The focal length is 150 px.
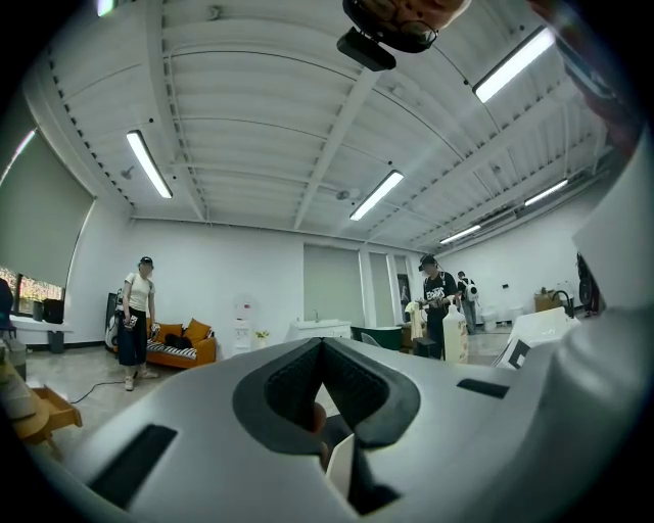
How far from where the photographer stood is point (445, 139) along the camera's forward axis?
4.280 ft

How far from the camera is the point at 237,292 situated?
2549 millimetres

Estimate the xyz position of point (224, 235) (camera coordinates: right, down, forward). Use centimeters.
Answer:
(-196.5, -52.5, 273.2)

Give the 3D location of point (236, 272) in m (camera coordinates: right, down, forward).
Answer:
(-1.612, 0.194, 2.639)

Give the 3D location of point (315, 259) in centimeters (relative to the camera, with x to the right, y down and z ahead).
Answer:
(-18.1, -4.1, 338.2)

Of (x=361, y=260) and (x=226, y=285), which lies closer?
(x=226, y=285)

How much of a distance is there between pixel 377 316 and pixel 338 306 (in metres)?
1.092

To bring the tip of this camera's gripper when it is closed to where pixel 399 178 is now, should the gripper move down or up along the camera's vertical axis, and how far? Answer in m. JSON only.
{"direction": "up", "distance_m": 1.096}

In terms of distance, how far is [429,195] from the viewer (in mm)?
2175

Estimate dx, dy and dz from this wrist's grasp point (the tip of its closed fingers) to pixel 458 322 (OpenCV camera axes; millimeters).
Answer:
(518, 183, 355)

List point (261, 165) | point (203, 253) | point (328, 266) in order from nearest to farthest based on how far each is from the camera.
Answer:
point (261, 165) < point (203, 253) < point (328, 266)

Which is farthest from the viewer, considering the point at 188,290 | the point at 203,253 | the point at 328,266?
the point at 328,266

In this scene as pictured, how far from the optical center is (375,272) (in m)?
3.929

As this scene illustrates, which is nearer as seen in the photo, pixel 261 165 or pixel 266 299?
pixel 261 165

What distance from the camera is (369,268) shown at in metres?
3.849

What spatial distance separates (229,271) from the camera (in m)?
2.596

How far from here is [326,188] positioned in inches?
90.52

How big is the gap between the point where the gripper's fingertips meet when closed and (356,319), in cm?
357.2

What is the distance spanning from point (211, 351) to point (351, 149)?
11.613ft

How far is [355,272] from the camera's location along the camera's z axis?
3.727 meters

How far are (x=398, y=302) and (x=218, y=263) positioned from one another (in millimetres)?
4378

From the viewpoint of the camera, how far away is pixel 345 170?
1.938 metres

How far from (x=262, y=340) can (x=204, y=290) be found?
4.988 feet

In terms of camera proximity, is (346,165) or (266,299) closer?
(346,165)

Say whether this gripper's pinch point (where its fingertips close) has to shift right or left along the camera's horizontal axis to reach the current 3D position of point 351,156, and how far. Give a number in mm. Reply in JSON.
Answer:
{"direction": "right", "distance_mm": 343}

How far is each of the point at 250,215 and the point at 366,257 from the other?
290.9 cm

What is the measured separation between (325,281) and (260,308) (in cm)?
145.5
